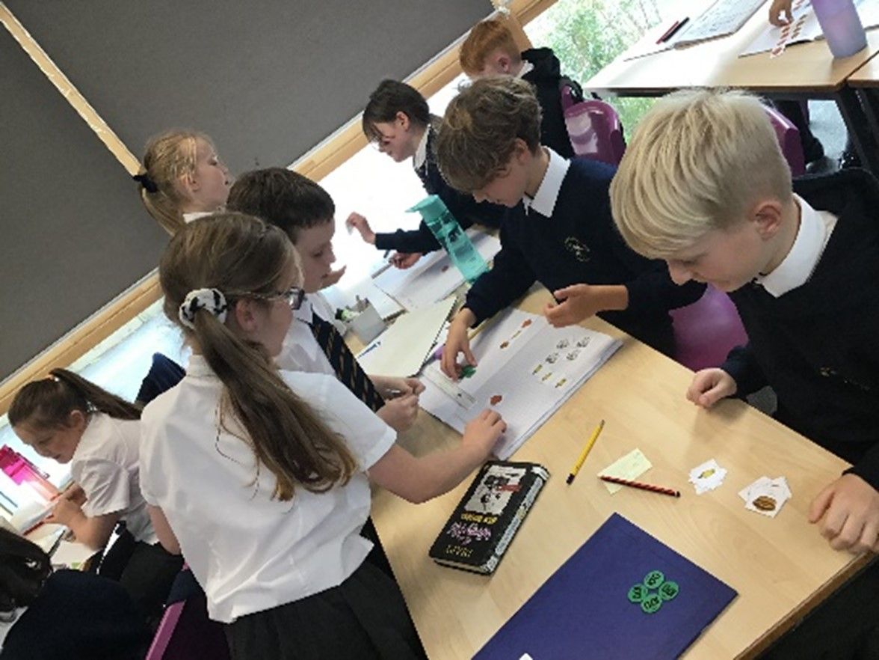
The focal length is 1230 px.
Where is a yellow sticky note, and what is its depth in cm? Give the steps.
Position in the image: (625, 469)
Edge pixels: (603, 483), (646, 456)
Size in pixels = sqrt((646 - 603)^2 + (483 - 456)^2) = 51 px
Physical size: about 8.1 cm
Depth = focal length * physical size / size in pixels = 1230 * 8.1 / 51 = 195.4 cm
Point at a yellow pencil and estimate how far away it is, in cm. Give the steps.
Position in the image: (584, 453)
Edge pixels: (568, 483), (603, 420)
Size in pixels = sqrt((603 - 568)^2 + (483 - 420)^2) = 72 px
Physical size: about 12.1 cm
Depth = focal length * physical size / size in pixels = 1230 * 12.1 / 72 = 206.7 cm
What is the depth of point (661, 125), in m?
1.867
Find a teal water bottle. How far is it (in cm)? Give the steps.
Position in the image: (451, 236)
Edge pixels: (424, 199), (479, 275)
Size in pixels = sqrt((479 - 424)^2 + (275 - 199)^2) = 94 px
Physical size: about 23.3 cm
Depth = focal length * physical size / size in pixels = 1230 * 23.3 / 94 = 304.9 cm
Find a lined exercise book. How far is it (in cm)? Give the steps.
Position in the image: (518, 376)
Edge pixels: (428, 411), (611, 337)
Size in pixels = sqrt((611 - 428)^2 + (411 - 337)^2) = 197 px
Physical size: about 38.0 cm
Depth = focal length * physical size / size in pixels = 1230 * 38.0 / 197 = 237.3 cm
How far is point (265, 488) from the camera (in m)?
2.033
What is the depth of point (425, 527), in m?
2.142
